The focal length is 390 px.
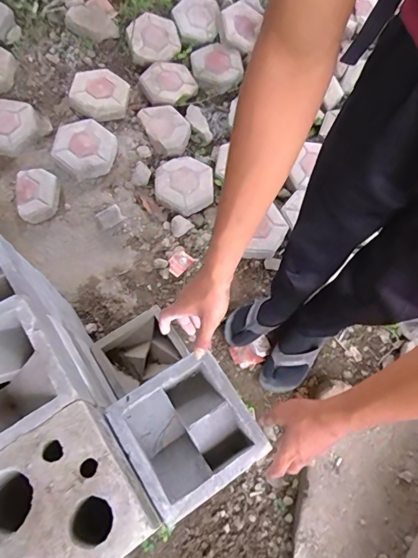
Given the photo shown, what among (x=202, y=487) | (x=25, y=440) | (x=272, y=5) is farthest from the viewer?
(x=202, y=487)

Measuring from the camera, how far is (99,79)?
4.760 ft

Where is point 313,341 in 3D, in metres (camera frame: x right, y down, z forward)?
(0.313, 0.187, 1.159)

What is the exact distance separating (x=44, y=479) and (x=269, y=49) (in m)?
0.563

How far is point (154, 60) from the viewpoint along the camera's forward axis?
157.6 cm

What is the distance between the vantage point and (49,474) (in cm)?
51.0

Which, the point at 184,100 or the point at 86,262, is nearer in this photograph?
the point at 86,262

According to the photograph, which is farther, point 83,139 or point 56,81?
point 56,81

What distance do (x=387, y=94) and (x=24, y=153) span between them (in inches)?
47.90

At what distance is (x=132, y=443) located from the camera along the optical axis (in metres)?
0.607

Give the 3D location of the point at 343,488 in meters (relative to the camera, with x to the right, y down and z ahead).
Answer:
(0.334, 0.519, 0.958)

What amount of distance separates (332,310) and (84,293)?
2.438 ft

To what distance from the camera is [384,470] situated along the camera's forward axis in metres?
0.977

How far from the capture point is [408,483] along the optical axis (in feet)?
3.164

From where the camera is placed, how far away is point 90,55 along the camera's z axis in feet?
4.987

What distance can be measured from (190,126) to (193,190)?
0.980ft

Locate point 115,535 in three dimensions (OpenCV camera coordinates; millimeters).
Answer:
(-116, 316, 477)

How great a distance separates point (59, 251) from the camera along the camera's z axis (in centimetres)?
125.1

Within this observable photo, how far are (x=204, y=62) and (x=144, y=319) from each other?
1.099 m

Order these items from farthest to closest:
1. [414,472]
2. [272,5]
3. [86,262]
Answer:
[86,262] → [414,472] → [272,5]

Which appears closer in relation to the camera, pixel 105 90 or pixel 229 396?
pixel 229 396

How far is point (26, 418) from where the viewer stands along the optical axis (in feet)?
1.763

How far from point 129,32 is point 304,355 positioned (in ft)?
4.664
